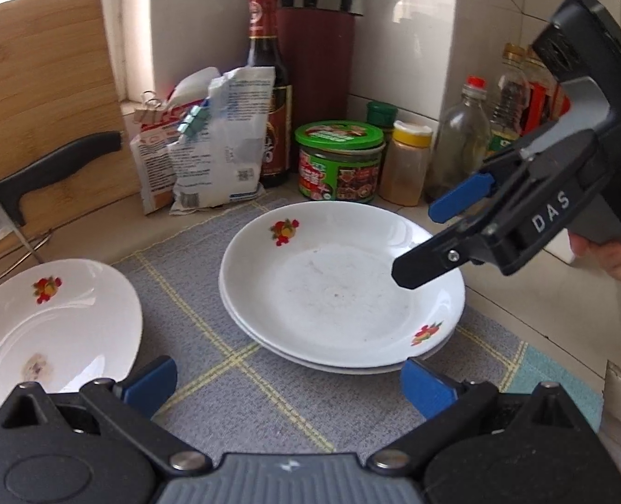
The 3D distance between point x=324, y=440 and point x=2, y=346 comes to 26 centimeters.
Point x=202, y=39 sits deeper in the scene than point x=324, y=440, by 19 centimeters.
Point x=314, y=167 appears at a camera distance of 38 centimeters.
